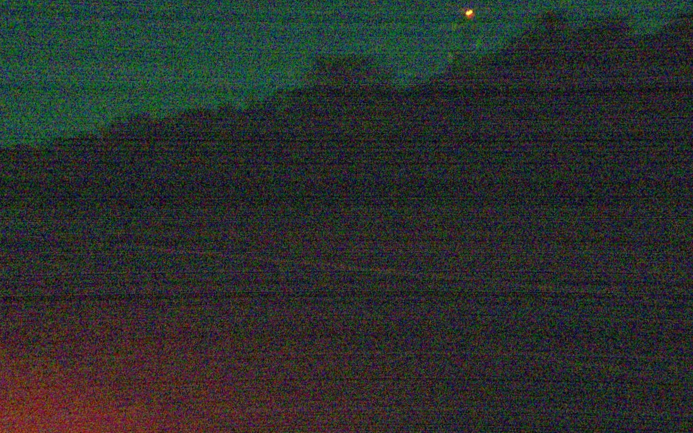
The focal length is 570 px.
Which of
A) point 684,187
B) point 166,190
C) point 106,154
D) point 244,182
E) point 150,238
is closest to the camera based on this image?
point 150,238

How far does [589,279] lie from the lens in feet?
30.6

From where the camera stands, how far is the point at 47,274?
1239 cm

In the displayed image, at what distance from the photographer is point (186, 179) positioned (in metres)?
73.0

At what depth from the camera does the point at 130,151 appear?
7649 cm

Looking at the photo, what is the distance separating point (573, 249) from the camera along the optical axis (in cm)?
991

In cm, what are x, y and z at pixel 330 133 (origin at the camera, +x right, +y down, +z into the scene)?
(-143, -728, 5136)

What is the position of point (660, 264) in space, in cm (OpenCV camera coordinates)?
(505, 76, 882)

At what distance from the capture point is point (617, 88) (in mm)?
36380

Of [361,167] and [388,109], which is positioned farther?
[388,109]

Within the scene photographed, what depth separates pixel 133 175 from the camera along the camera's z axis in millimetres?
80646

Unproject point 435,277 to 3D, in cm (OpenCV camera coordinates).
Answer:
(163, 108, 1033)

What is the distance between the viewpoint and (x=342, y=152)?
49.7 metres

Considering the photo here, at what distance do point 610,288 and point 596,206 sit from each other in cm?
3101

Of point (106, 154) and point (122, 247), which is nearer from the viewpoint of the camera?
point (122, 247)

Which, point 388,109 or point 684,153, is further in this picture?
point 388,109

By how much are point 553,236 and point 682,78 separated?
27.7 metres

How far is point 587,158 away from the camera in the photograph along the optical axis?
36.1 metres

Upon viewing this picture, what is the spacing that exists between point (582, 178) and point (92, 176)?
6641 cm

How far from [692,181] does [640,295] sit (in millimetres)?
28568

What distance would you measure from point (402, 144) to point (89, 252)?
3483cm

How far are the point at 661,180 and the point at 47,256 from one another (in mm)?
33418

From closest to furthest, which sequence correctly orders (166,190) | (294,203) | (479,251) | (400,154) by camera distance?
1. (479,251)
2. (400,154)
3. (294,203)
4. (166,190)
